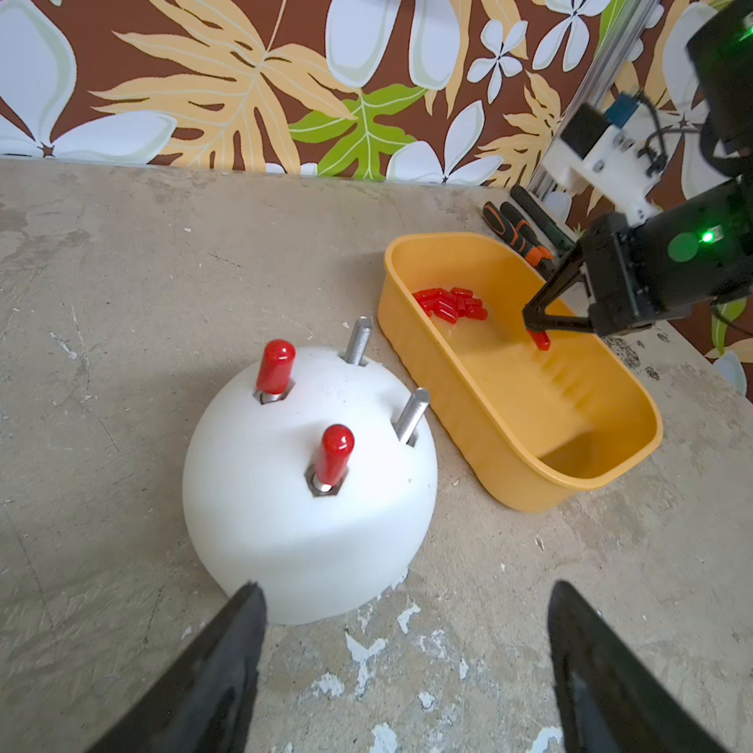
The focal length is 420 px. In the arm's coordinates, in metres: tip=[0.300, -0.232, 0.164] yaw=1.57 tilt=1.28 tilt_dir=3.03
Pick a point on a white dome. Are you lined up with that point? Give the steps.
White dome: pixel (268, 523)
Where the gripper would land if it went straight down: (301, 723)
Offset right in the image ≈ -0.035 m
Offset up in the image ≈ 0.039 m
Image right, in the arm's axes = (cos(yaw), sin(yaw)) = (cos(1.57), sin(1.57)) = (0.001, 1.000)
Image up, in the arm's axes = (-sin(yaw), cos(yaw)) = (-1.000, 0.001)
Move = offset right * image right + offset up * image up = -0.035 * (0.001, 1.000) + 0.039 * (-1.000, 0.001) = (-0.039, -0.035) m
Target = tip + move = (0.300, -0.232) + (-0.039, -0.035) = (0.261, -0.267) m
Distance to move = sqrt((-0.039)^2 + (-0.035)^2) = 0.052 m
Lined up (within 0.02 m)? 0.052 >= 0.02, so no
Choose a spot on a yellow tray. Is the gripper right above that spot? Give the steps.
Yellow tray: pixel (524, 482)
Where the gripper would land if it went straight down: (301, 723)
Offset right in the image ≈ 0.117 m
Offset up in the image ≈ 0.116 m
Image right, in the arm's axes = (cos(yaw), sin(yaw)) = (cos(1.57), sin(1.57)) = (0.001, 1.000)
Image up, in the arm's axes = (-sin(yaw), cos(yaw)) = (-1.000, 0.001)
Move = offset right * image right + offset up * image up = 0.117 * (0.001, 1.000) + 0.116 * (-1.000, 0.001) = (-0.116, 0.117) m
Target = tip + move = (0.300, -0.232) + (-0.116, 0.117) = (0.184, -0.115) m
Distance to move = sqrt((-0.116)^2 + 0.117^2) = 0.165 m
Lined up (within 0.02 m)? 0.165 >= 0.02, so no
